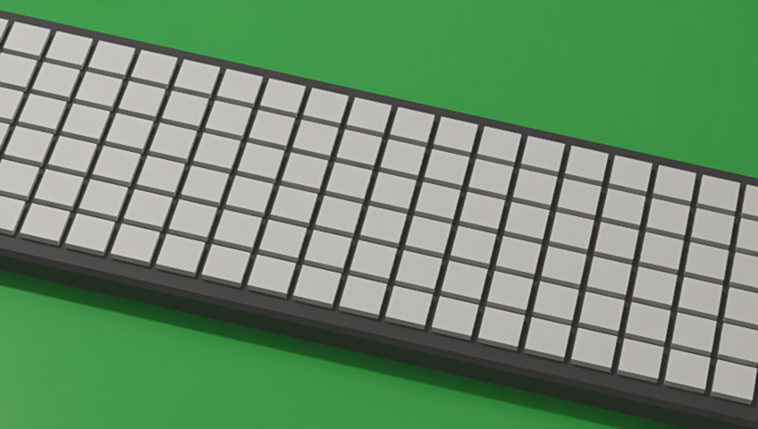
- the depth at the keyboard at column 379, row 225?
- 102.1 cm
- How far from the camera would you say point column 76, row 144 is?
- 103.5 cm
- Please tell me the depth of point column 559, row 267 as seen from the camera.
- 101.5 cm
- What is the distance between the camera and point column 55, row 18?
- 110.4 cm
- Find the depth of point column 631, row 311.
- 100.4 cm
